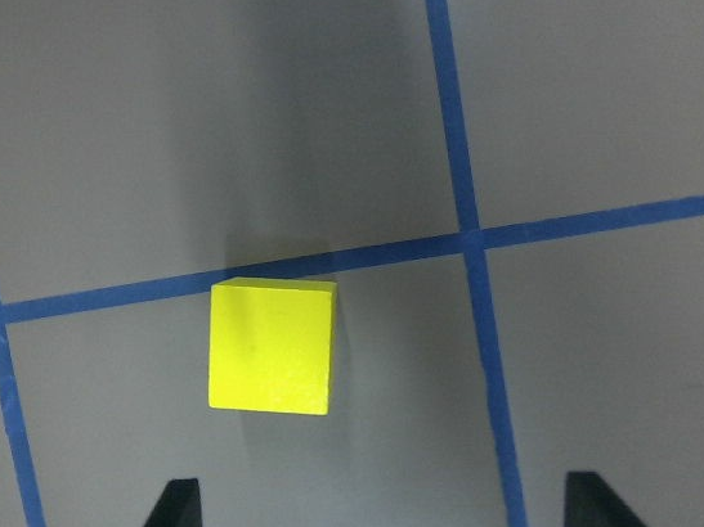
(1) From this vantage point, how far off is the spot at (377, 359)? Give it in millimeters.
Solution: Roughly 291mm.
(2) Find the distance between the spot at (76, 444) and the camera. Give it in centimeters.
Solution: Around 29.5cm.
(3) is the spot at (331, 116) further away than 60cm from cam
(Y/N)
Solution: N.
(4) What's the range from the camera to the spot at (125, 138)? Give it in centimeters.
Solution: 28.9cm, roughly.
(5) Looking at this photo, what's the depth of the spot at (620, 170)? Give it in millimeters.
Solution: Its depth is about 286mm.
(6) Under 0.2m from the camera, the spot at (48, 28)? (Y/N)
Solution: N.
